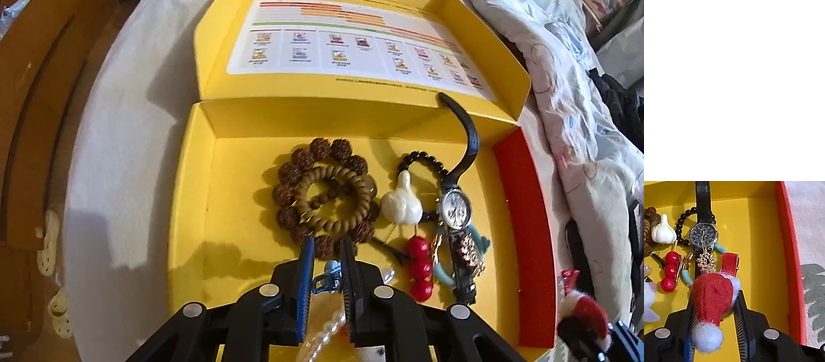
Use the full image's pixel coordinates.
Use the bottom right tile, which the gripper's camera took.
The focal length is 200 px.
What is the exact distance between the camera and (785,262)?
0.24m

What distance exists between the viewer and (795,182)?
292 millimetres

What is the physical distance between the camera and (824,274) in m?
0.24

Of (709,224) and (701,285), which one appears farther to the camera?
(709,224)

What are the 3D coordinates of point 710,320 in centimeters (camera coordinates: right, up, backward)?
(-1.2, -2.5, -10.0)

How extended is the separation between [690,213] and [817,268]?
20.0 cm

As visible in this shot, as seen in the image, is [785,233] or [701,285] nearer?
[701,285]

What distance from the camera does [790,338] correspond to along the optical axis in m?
0.08

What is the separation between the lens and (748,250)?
0.25m

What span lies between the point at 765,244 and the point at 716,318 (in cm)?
17.2

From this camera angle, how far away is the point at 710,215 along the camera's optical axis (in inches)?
9.98

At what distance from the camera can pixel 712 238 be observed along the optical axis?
244mm

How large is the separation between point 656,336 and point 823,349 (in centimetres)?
7.0

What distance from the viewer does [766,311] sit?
0.22m

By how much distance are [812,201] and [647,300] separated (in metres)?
0.27

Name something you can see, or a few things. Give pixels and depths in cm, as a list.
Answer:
- red Santa-hat clip (716,294): 11.0 cm

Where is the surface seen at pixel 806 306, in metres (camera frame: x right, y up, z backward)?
(0.085, -0.042, -0.222)

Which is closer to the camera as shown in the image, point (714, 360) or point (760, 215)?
point (714, 360)
